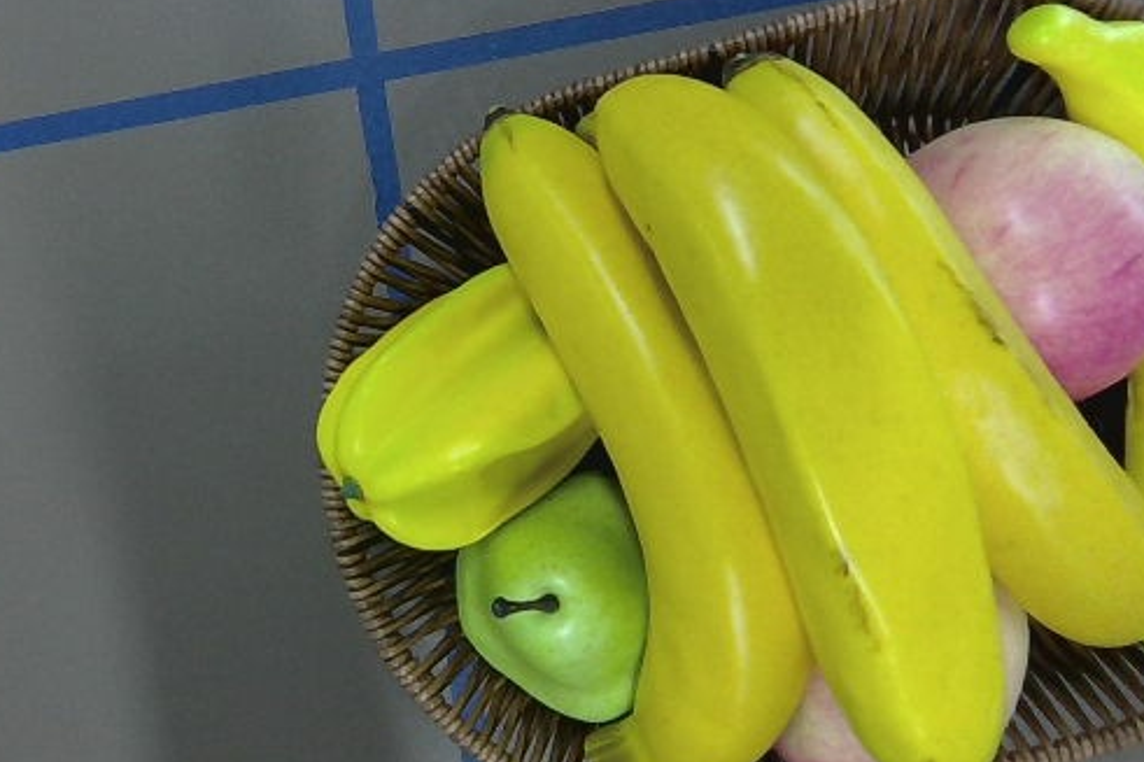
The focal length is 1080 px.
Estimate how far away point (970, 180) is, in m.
0.286
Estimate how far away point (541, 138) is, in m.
0.287
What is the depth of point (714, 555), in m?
0.260
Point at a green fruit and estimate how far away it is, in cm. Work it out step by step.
Position in the image: (555, 593)
Endpoints: (525, 511), (596, 723)
Size in pixels = sqrt((596 - 525)**2 + (723 - 511)**2) = 224 px
Physical size ~ 6.3 cm
Distance from the camera = focal length * physical size / size in pixels = 1080 * 6.3 / 224 = 30.4 cm
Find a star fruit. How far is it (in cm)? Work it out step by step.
Position in the image: (450, 411)
Endpoints: (341, 488), (558, 360)
Size in pixels = sqrt((558 - 341)**2 + (488 - 360)**2) = 252 px
Physical size ~ 6.9 cm
Distance from the camera = focal length * physical size / size in pixels = 1080 * 6.9 / 252 = 29.6 cm
